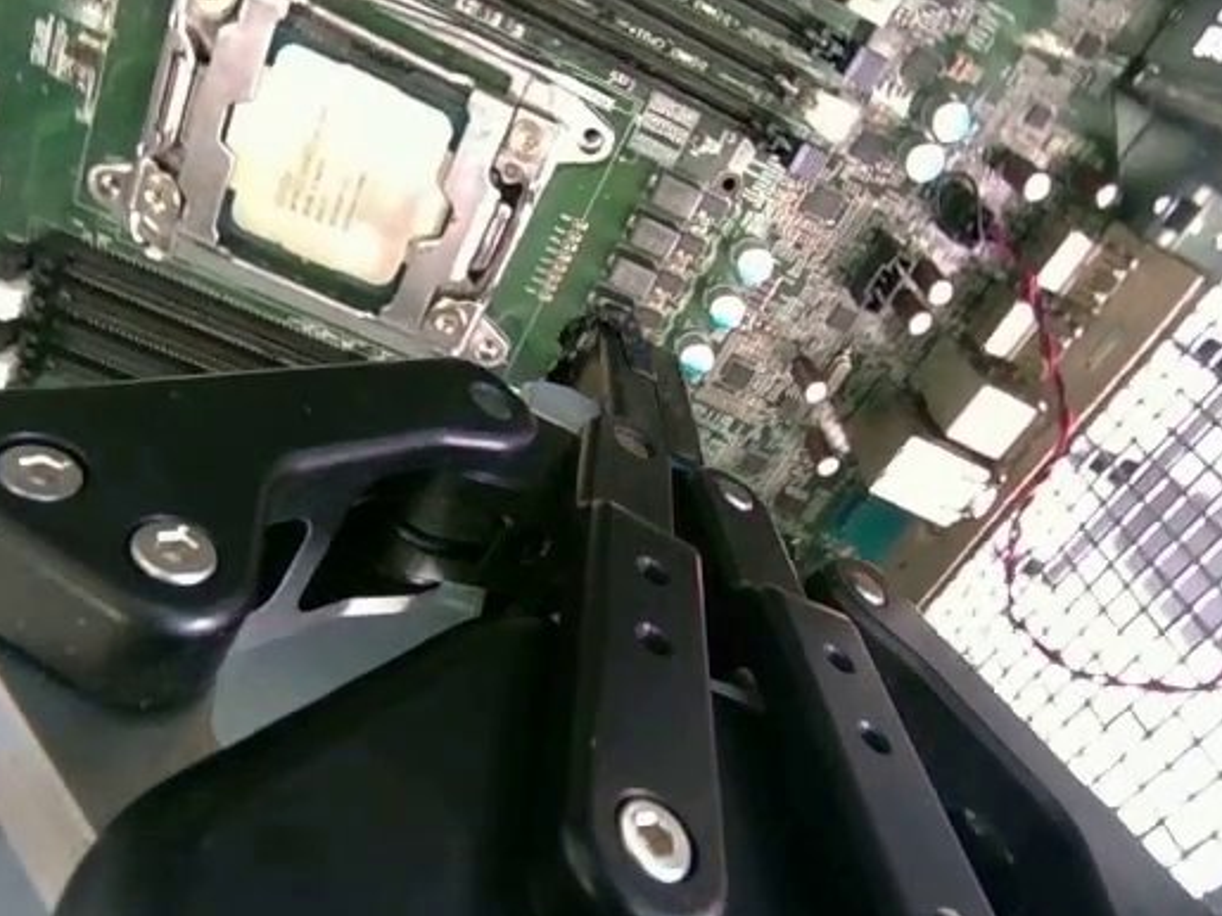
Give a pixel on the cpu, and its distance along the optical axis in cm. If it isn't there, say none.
x=349, y=169, 20.3cm
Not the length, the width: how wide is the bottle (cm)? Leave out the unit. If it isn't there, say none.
none
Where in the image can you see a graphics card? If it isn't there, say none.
none
